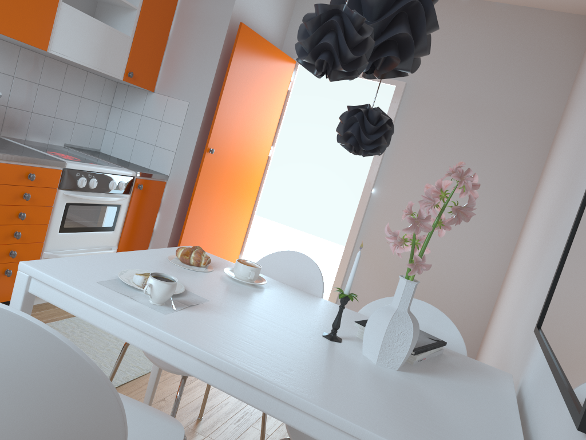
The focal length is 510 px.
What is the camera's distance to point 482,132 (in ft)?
12.3

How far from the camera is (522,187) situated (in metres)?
3.65

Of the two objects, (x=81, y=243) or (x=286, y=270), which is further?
(x=81, y=243)

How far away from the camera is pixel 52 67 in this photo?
331 centimetres

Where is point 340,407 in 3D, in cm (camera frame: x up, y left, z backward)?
(-40, -13, -104)

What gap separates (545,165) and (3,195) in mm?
3327

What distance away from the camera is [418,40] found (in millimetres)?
1306

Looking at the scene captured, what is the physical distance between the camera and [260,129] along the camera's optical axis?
4089 millimetres

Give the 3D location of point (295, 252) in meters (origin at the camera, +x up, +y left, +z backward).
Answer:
(-0.16, -0.08, -2.14)

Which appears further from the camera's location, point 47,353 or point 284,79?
point 284,79

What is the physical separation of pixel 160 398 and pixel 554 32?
350 centimetres

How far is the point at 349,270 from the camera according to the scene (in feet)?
13.5

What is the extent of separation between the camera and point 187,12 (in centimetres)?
365

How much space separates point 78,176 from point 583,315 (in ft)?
8.47

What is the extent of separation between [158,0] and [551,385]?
3.30 meters

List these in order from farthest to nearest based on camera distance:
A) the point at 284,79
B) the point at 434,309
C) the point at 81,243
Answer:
the point at 284,79, the point at 81,243, the point at 434,309

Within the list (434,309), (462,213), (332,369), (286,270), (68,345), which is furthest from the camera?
(286,270)

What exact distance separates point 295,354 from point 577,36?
3.44 meters

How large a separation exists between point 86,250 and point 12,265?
527 millimetres

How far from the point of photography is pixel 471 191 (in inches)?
52.5

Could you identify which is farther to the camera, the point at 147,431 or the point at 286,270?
the point at 286,270

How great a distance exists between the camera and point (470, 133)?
379 centimetres

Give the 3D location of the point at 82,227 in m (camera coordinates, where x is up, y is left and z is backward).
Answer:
(-0.08, 1.18, -3.07)
